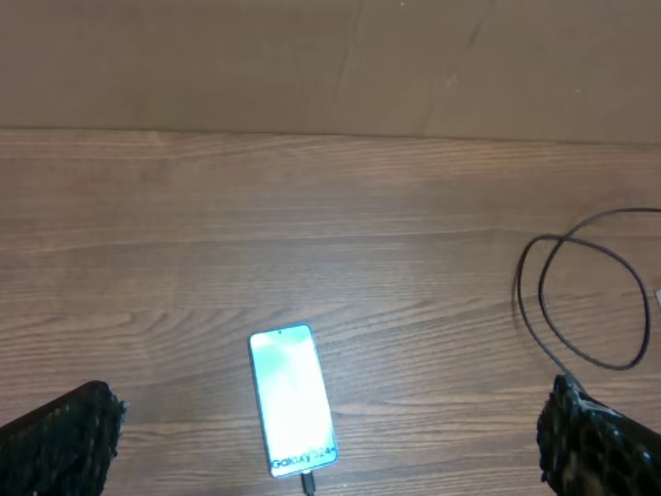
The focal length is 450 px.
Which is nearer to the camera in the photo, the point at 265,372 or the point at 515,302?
the point at 265,372

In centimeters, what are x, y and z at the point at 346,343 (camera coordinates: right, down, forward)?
(1.9, 11.8, 55.0)

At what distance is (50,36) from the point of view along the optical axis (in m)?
0.471

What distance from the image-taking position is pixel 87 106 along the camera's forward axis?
569mm

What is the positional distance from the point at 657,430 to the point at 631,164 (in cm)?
42.3

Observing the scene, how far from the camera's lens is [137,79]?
534 millimetres

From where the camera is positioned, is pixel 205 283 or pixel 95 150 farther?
pixel 95 150

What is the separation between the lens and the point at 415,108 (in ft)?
2.063

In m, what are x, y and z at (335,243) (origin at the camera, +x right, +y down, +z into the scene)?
(0.006, -0.006, 0.599)

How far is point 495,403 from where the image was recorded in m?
0.553

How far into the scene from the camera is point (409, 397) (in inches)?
21.22

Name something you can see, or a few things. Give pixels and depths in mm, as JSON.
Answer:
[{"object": "phone", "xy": [291, 411], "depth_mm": 504}]

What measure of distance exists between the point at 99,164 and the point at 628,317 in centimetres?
76.0

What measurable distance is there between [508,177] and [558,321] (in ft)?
0.753

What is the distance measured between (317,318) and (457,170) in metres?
0.319

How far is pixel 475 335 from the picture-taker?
1.909 ft

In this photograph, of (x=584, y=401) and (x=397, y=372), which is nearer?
(x=584, y=401)

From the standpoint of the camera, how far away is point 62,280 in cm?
52.5
